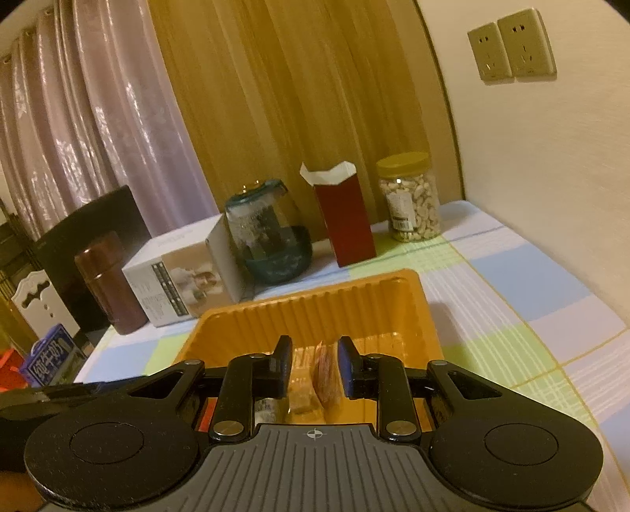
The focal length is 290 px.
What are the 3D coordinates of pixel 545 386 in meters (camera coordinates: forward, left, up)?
(0.187, -0.206, -0.102)

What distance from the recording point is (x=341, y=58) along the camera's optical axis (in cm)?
43.1

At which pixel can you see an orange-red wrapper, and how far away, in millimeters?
(324, 372), 299 millimeters

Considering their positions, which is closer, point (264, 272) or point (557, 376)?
point (557, 376)

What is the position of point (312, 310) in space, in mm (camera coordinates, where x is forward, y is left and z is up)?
(329, 1, -43)

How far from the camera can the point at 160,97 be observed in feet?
3.67

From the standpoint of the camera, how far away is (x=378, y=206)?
0.57 meters

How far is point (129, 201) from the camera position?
2.745 ft

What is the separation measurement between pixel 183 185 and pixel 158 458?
59.46 inches

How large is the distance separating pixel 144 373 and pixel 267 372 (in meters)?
0.41

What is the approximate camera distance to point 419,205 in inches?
17.54

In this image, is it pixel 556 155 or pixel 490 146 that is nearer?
pixel 556 155

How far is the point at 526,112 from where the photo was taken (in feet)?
0.89

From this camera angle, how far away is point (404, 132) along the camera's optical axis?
0.50 meters

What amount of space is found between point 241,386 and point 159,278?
44.5 centimetres

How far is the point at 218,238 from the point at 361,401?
347 millimetres

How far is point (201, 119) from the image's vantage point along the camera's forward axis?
47.3 centimetres

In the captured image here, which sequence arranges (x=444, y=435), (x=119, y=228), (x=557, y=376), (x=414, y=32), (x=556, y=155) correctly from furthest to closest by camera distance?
(x=119, y=228), (x=414, y=32), (x=556, y=155), (x=557, y=376), (x=444, y=435)
